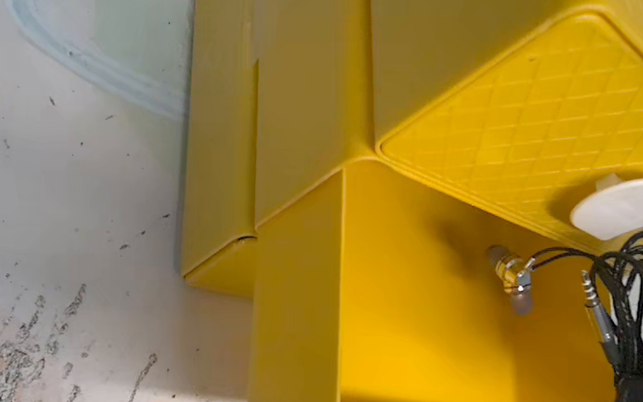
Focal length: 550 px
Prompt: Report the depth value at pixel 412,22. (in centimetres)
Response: 18.3

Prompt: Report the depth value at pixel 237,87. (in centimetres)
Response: 27.2

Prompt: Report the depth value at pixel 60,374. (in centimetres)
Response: 24.2

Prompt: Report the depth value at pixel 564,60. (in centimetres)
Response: 15.2

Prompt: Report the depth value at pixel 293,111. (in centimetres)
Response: 22.8

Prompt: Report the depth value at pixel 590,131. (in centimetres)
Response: 17.8

